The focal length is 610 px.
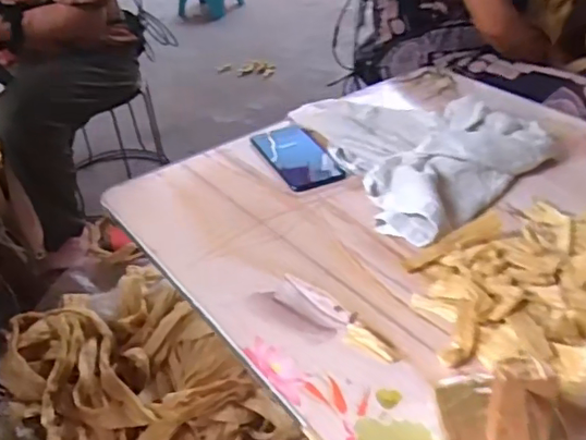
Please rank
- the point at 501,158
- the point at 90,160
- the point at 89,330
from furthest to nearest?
the point at 90,160 > the point at 89,330 > the point at 501,158

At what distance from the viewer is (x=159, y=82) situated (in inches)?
81.86

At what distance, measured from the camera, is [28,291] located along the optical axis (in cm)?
127.1

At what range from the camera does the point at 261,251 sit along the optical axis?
0.642 meters

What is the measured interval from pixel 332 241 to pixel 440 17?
0.732m

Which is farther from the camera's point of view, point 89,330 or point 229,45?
point 229,45

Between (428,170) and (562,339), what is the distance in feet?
0.806

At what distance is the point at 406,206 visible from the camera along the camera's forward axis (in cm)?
64.9

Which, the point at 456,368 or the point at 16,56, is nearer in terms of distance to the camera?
the point at 456,368

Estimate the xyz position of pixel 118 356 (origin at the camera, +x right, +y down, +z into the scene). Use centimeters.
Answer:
(-30.5, 23.8, 107.1)

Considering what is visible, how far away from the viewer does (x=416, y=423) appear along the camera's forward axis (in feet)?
1.550

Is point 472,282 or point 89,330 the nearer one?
point 472,282

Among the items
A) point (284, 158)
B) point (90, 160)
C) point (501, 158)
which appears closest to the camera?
point (501, 158)

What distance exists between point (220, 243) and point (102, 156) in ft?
3.877

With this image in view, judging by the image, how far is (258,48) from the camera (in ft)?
7.513

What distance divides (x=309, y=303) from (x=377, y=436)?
0.495 ft

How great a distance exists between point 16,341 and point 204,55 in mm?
1461

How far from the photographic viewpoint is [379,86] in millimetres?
973

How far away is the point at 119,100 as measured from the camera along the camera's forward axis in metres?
1.351

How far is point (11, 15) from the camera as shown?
1229mm

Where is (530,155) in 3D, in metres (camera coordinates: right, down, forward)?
(0.278, -0.076, 0.717)

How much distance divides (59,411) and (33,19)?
70.6 centimetres

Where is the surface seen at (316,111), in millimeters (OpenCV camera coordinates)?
(33, -154, 872)
